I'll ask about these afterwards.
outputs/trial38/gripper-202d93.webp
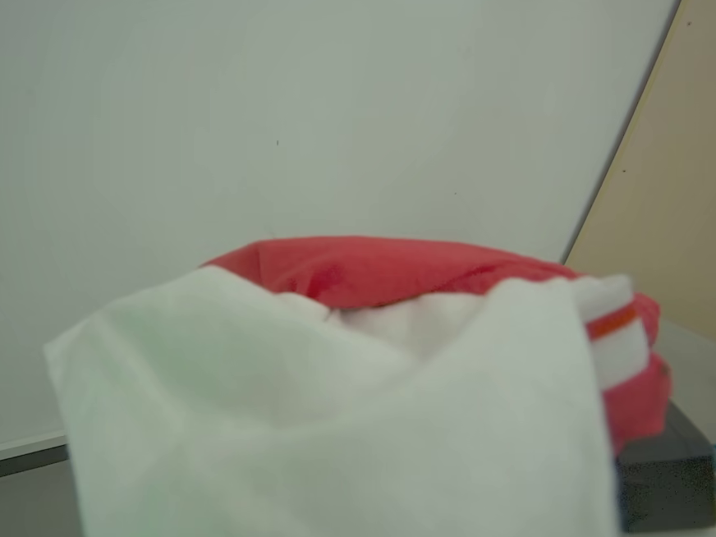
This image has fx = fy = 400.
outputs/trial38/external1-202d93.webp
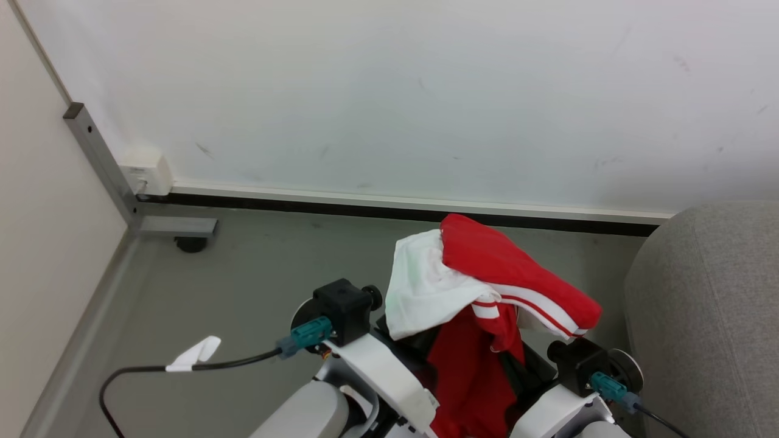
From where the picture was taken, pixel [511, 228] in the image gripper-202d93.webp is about 1.346 metres away.
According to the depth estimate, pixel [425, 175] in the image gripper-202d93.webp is 0.975 metres from the camera.
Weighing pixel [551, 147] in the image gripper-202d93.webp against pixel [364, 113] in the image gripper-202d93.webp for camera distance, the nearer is pixel [364, 113] in the image gripper-202d93.webp.
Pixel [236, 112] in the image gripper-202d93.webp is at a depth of 0.621 metres.
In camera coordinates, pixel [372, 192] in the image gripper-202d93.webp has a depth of 0.885 metres.
